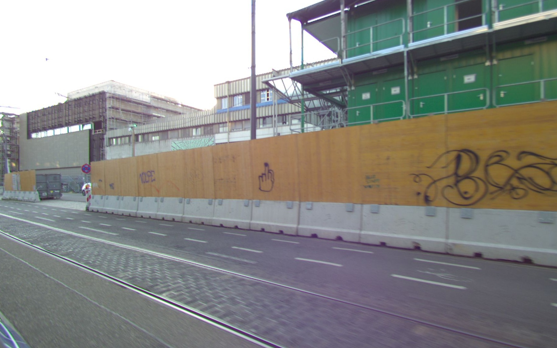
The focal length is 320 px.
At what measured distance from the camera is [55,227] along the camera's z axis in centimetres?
1193

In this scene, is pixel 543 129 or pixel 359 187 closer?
pixel 543 129

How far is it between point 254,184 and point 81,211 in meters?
15.6

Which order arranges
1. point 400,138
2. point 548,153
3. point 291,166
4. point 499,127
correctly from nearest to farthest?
point 548,153, point 499,127, point 400,138, point 291,166

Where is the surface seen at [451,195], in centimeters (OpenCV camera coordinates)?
(379, 47, 719)

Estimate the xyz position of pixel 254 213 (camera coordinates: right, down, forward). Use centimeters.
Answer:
(-82, 129, 1086)

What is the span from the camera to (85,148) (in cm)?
6505

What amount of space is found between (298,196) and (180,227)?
5308mm

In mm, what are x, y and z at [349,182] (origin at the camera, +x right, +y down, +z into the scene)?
(1898, 219, 8699)

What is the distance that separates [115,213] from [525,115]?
17827mm

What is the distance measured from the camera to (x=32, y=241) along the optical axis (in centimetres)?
902

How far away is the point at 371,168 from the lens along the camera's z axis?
8.30 metres

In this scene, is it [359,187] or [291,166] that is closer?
[359,187]

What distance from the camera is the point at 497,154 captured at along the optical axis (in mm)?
6698

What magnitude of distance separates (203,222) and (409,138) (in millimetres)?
8114

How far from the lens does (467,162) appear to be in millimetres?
6996

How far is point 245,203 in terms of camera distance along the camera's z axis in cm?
1113

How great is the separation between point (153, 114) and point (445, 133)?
241 feet

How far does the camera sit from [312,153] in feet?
30.8

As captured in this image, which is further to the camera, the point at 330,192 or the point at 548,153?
the point at 330,192

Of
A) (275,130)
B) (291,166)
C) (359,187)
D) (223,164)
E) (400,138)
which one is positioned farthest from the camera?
(275,130)

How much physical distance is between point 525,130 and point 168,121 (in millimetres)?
66248

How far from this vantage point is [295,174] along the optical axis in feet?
32.1
